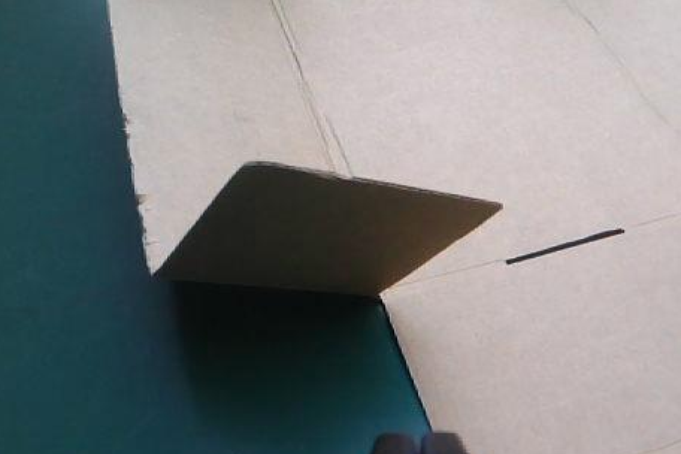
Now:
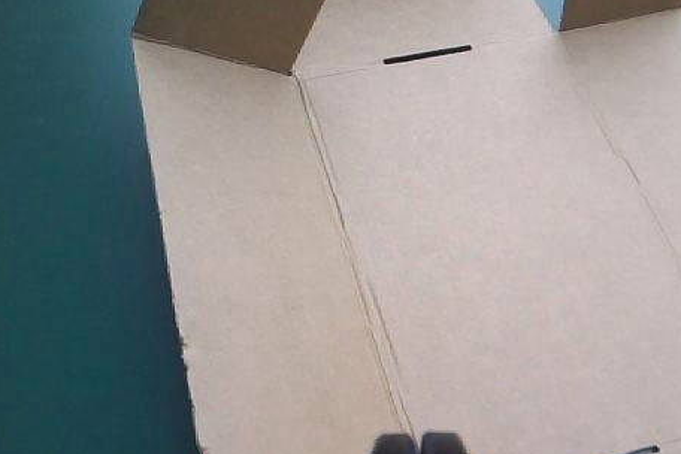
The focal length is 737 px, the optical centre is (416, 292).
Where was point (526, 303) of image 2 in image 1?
[485, 125]
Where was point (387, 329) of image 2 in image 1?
[345, 150]
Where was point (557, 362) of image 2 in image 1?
[517, 168]
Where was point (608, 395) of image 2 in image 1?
[570, 191]
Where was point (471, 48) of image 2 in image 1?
out of view
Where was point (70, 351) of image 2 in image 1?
[30, 178]
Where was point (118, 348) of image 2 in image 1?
[77, 174]
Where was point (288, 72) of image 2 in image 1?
out of view
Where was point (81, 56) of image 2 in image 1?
out of view
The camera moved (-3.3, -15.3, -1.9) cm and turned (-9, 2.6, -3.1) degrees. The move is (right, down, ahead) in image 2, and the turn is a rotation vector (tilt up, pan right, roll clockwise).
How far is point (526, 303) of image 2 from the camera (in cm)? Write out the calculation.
Match in image 1: (485, 125)
Lens distortion: small
Without the rotation = (485, 125) rotated by (9, -2.6, 3.1) degrees = (466, 2)
Shift in y = 2 − 303 = -301 px
Pixels from centre = 2 − 292 = -290 px
Depth = (focal length × move down − pixels from centre × move ahead) / shift = (737 × (-15.3) − (-290) × (-1.9)) / (-301) = (-11276.1 − 551) / (-301) = -11827.1 / (-301) = 39.3 cm
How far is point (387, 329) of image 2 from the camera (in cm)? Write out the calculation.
Match in image 1: (345, 150)
Lens distortion: small
Without the rotation = (345, 150) rotated by (9, -2.6, 3.1) degrees = (318, 19)
Shift in y = 19 − 329 = -310 px
Pixels from centre = 19 − 292 = -273 px
Depth = (focal length × move down − pixels from centre × move ahead) / shift = (737 × (-15.3) − (-273) × (-1.9)) / (-310) = (-11276.1 − 518.7) / (-310) = -11794.8 / (-310) = 38.0 cm
